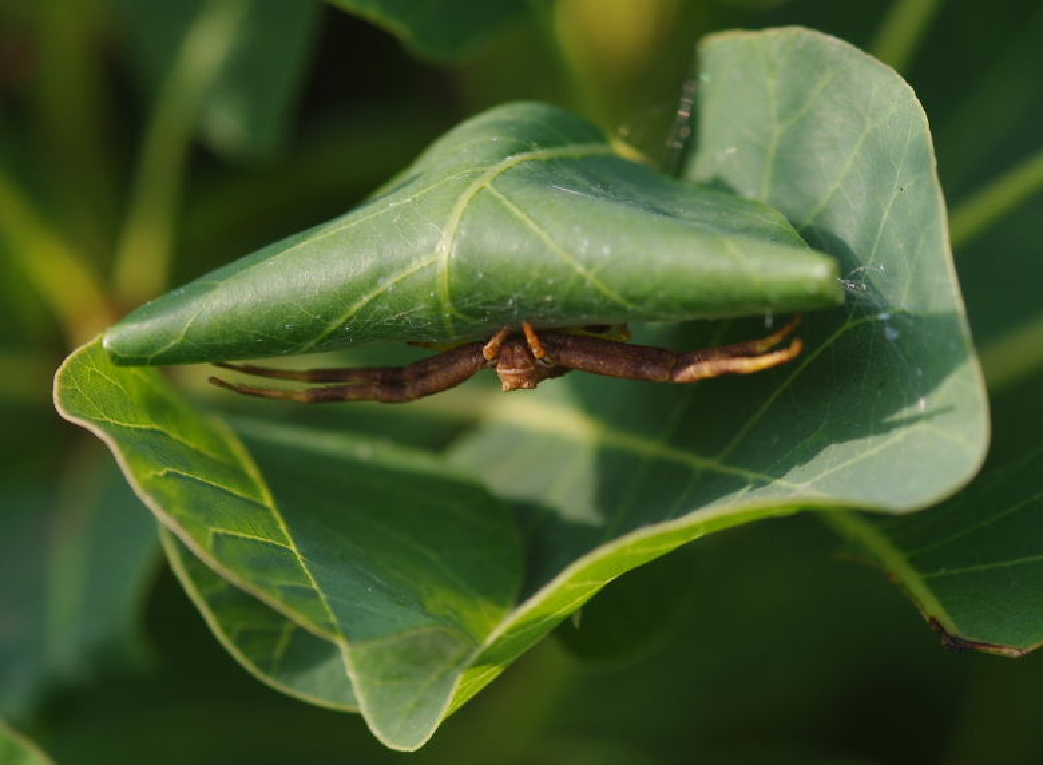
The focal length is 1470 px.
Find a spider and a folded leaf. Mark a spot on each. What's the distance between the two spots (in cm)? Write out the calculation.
Spider: at (523, 363), depth ≈ 6.3 cm
Folded leaf: at (490, 253), depth ≈ 5.9 cm
Difference in the image plane ≈ 0.5 cm
Depth difference = 6.3 − 5.9 = 0.4 cm
Straight-line distance = √(difference in the image plane² + depth difference²) = √(0.5² + 0.4²) = 0.6 cm
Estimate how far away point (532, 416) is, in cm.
9.0
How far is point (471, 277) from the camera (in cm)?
6.0
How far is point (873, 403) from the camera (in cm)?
6.0
